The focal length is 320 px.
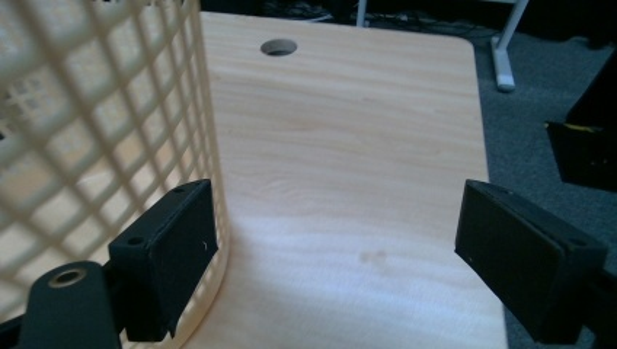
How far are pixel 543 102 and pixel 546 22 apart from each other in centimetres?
59.4

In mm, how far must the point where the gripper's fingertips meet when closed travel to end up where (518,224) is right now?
57

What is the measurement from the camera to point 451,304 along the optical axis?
0.201 meters

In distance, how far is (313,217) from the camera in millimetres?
247

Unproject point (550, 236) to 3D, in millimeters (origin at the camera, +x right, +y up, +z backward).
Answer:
(48, -12, -62)

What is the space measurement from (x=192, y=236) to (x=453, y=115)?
31.4 centimetres

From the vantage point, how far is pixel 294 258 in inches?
8.87

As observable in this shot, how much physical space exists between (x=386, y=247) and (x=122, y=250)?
19.5cm

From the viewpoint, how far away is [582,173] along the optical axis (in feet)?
3.474

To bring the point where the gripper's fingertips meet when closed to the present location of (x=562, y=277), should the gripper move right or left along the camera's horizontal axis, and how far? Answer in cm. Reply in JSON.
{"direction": "right", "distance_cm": 4.0}

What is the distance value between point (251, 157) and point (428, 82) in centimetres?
22.6

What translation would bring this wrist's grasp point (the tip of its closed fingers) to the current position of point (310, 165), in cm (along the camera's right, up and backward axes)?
(-0.6, 1.5, -17.1)

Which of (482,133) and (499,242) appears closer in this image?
(499,242)

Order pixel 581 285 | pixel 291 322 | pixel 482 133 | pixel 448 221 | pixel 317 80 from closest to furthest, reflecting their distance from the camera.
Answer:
pixel 581 285 → pixel 291 322 → pixel 448 221 → pixel 482 133 → pixel 317 80

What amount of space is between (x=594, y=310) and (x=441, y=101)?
1.030ft

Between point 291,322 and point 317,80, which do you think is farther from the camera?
point 317,80

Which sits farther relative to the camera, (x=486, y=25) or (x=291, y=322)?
(x=486, y=25)

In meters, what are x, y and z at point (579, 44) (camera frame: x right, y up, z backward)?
(1.417, 0.678, -1.639)

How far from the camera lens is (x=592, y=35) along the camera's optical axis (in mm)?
1594

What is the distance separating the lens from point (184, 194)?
81mm

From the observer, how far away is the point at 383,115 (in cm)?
32.6

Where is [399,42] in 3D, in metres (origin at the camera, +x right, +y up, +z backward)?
(0.125, 0.179, -0.429)

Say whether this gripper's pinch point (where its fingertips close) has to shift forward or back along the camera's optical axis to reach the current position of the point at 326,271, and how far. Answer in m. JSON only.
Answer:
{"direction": "forward", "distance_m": 0.106}

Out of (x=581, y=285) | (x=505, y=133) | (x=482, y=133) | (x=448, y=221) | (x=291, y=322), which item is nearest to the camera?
(x=581, y=285)

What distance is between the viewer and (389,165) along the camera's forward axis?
281 millimetres

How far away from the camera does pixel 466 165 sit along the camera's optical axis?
0.279m

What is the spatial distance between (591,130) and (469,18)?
892mm
